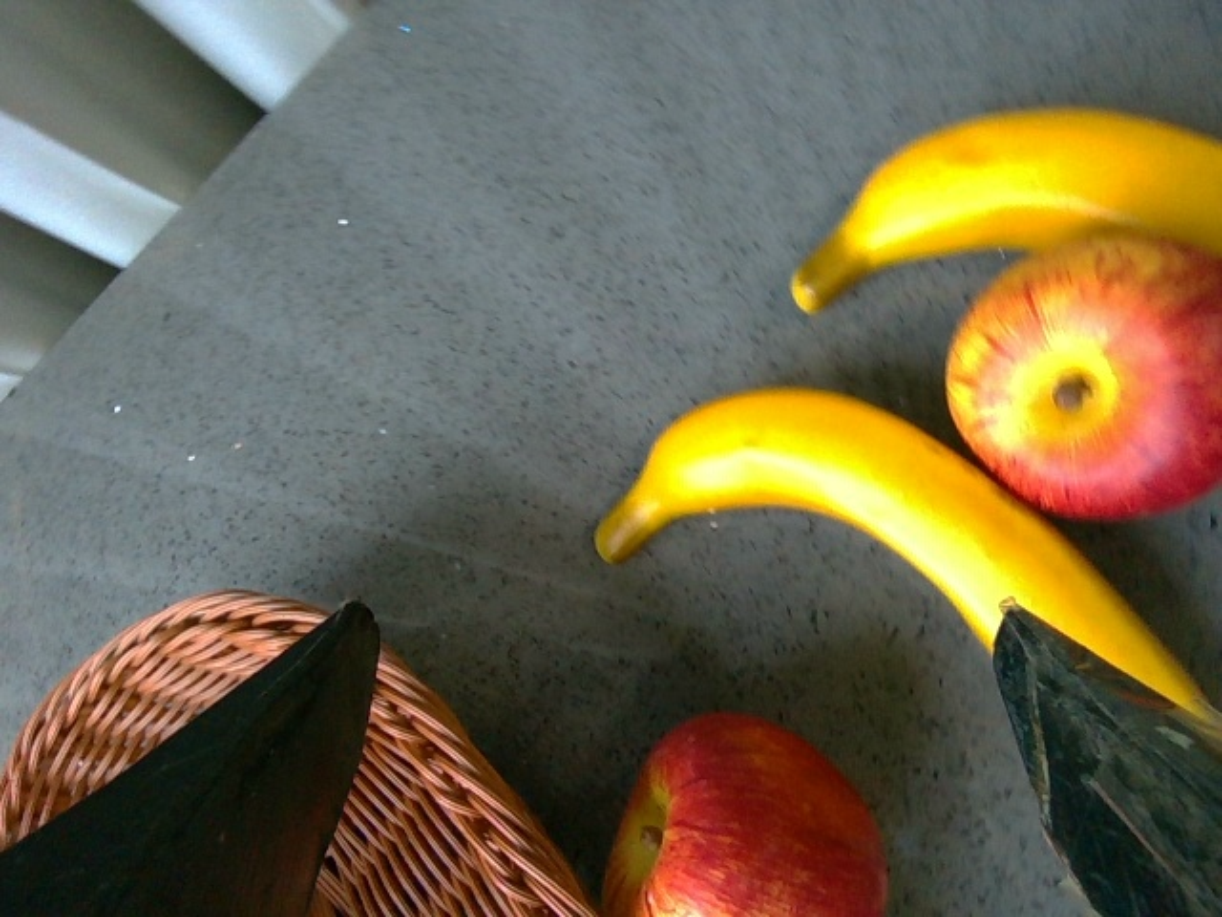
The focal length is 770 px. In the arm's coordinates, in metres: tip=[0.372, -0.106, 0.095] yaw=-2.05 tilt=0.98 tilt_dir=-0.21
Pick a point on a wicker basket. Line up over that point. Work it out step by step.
Wicker basket: pixel (174, 698)
Going straight down, the gripper lands at: (813, 729)
Error right in the picture ≈ -0.230 m
Error up in the picture ≈ 0.009 m
Picture right, in the arm's axes = (cos(yaw), sin(yaw)) = (cos(-2.05), sin(-2.05)) = (-0.461, -0.887)
Picture up, in the arm's axes = (-sin(yaw), cos(yaw)) = (0.887, -0.461)
Move = error right × picture right + error up × picture up = -0.230 × (-0.461, -0.887) + 0.009 × (0.887, -0.461) = (0.114, 0.200) m
Goal = tip + move = (0.372, -0.106) + (0.114, 0.200) = (0.486, 0.094) m
Length of the move = √(0.114² + 0.200²) = 0.230 m
Lined up before moving (within 0.02 m)? 0.230 ≥ 0.02, so no
